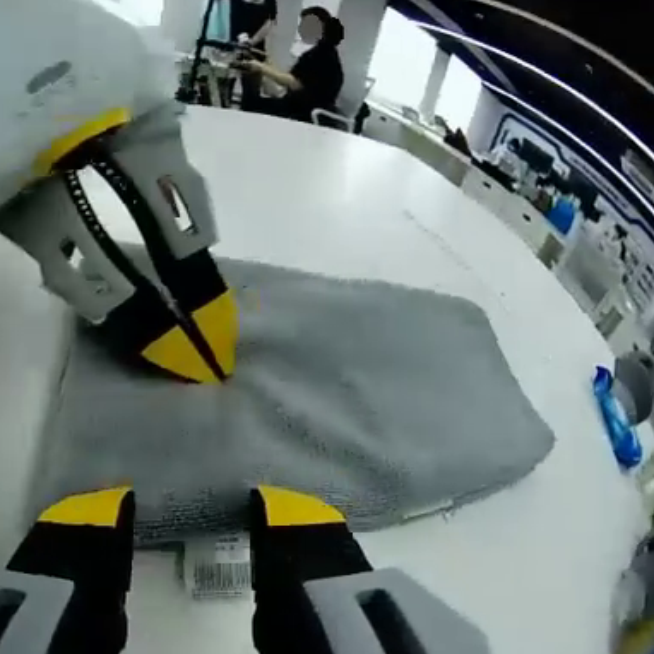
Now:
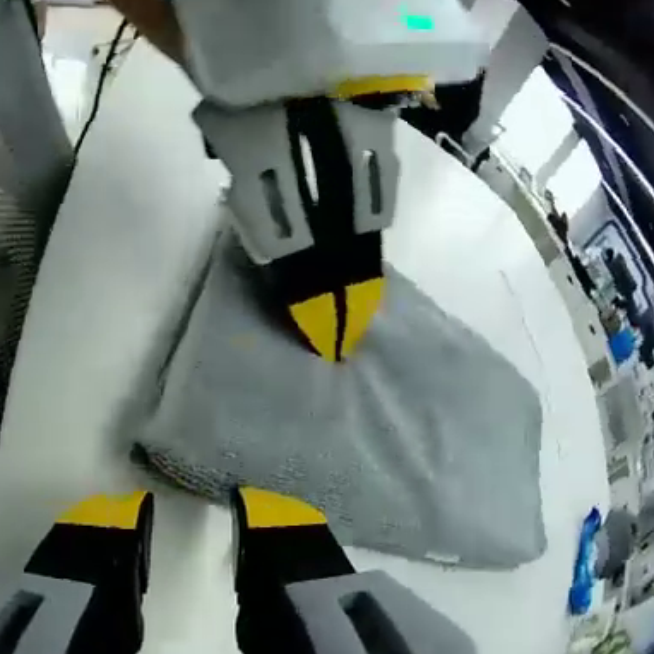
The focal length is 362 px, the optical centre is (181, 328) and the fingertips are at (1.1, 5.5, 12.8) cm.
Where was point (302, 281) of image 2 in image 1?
[145, 327]
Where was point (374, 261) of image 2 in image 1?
[213, 278]
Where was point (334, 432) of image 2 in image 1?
[239, 443]
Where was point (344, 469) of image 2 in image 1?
[262, 474]
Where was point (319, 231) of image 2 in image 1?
[141, 274]
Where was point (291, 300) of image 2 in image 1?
[142, 347]
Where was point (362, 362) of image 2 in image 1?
[249, 368]
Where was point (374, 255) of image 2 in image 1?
[211, 273]
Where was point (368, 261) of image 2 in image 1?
[208, 280]
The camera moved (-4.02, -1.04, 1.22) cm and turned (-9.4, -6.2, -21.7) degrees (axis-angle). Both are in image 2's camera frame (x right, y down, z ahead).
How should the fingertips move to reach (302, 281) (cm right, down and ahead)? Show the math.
Match in image 1: (145, 327)
Lens distortion: small
Without the rotation = (145, 327) rotated by (9.4, 6.2, 21.7) degrees = (197, 262)
Disparity in x = 197 − 302 = -105 px
Pixels from centre = 197 − 181 = 16 px
Depth = (focal length × move right − pixels from centre × move ahead) ÷ disparity = (362 × (-4.02) − 16 × 1.22) ÷ (-105) = (-1455.24 − 19.52) ÷ (-105) = -1474.76 ÷ (-105) = 14.0 cm
Right of the camera ≈ 4.9 cm
Down from the camera ≈ -1.9 cm
Offset = (right, down, depth) − fingertips = (4.9, -1.9, 14.0) − (1.1, 5.5, 12.8) = (3.8, -7.4, 1.2) cm
If I closed now, would that point be between the fingertips? no
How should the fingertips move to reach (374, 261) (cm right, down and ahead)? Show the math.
Match in image 1: (213, 278)
Lens distortion: too large to triangulate
Depth ≈ 14.0 cm
Right of the camera ≈ 8.4 cm
Down from the camera ≈ -3.0 cm
Offset = (right, down, depth) − fingertips = (8.4, -3.0, 14.0) − (1.1, 5.5, 12.8) = (7.3, -8.5, 1.2) cm
If I closed now, would that point be between the fingertips? no
